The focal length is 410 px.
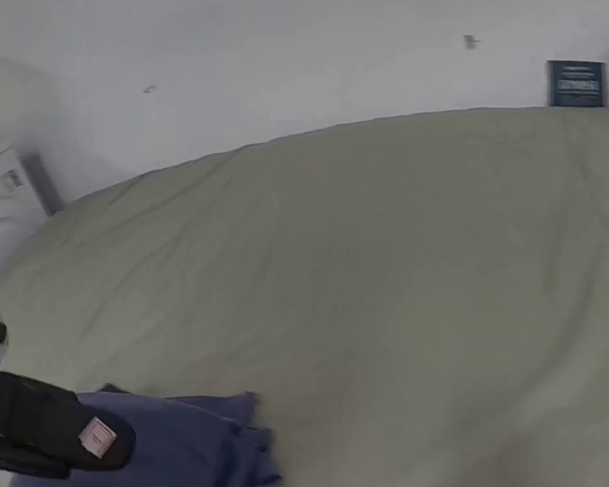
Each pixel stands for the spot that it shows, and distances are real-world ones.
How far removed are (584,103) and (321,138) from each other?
31.07 inches

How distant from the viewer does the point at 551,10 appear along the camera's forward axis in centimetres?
90.1

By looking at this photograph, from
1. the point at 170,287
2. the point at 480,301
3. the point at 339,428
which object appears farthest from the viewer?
the point at 170,287

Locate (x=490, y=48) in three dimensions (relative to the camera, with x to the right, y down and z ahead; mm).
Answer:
(484, -583, 1008)

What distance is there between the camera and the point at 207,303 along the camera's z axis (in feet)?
1.561

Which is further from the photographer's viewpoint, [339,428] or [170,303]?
[170,303]

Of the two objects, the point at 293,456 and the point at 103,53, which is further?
the point at 103,53

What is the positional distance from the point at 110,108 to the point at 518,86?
1.316 m

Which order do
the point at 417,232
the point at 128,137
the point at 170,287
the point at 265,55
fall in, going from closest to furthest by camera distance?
1. the point at 417,232
2. the point at 170,287
3. the point at 265,55
4. the point at 128,137

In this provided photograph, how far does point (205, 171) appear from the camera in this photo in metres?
1.035

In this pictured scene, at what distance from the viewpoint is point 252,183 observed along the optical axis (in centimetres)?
81.8

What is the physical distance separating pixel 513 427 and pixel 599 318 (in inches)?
5.71

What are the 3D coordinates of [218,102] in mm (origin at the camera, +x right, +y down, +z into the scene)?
(-282, -455, 1262)

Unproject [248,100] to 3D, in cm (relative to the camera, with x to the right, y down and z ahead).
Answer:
(-18.2, -44.9, 124.0)

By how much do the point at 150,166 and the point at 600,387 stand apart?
1478 millimetres

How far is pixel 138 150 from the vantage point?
1.402m

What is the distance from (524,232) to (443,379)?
0.777 feet

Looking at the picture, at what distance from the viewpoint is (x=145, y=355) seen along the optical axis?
1.408 feet

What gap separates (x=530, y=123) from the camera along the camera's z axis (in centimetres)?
78.9

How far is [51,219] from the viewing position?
4.207ft

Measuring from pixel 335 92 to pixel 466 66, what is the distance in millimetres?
380

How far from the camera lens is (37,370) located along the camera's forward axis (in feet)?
1.598

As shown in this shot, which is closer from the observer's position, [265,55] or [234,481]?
[234,481]
